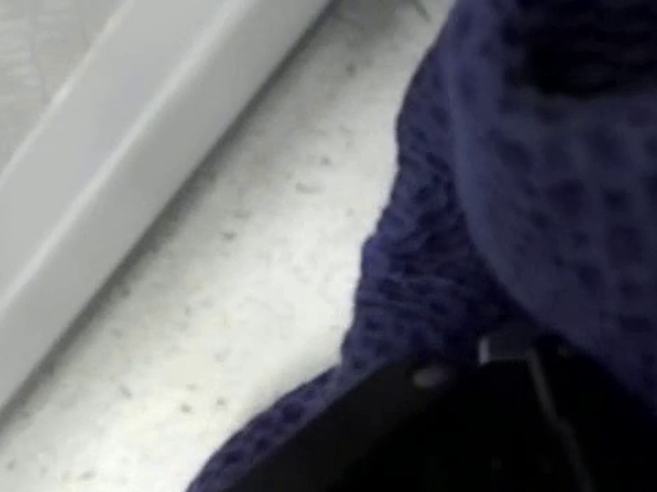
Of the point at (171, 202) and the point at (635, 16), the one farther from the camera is the point at (171, 202).
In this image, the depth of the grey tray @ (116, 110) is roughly 152 millimeters.
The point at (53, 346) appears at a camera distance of 172 millimeters.
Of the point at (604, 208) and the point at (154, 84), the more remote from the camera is the point at (154, 84).
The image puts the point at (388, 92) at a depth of 153 millimeters.
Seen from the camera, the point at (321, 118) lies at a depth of 156 millimeters.
